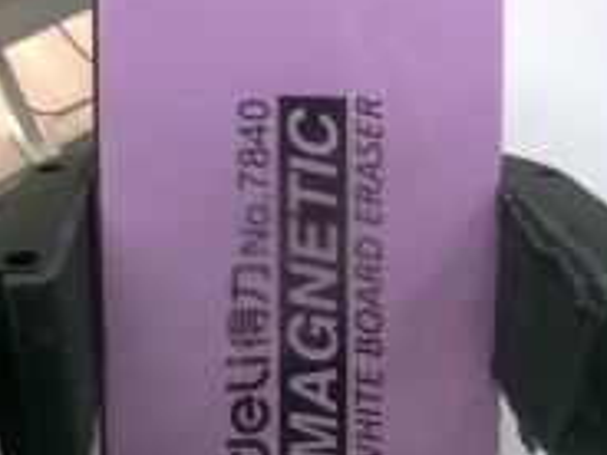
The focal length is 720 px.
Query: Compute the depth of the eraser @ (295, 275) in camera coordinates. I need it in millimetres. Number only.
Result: 97
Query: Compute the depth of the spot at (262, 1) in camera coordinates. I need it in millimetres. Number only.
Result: 96
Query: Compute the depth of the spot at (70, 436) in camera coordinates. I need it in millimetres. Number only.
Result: 80
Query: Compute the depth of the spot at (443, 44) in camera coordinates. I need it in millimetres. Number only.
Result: 102
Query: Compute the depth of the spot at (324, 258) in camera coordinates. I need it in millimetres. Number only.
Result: 98
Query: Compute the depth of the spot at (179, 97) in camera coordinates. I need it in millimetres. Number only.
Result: 94
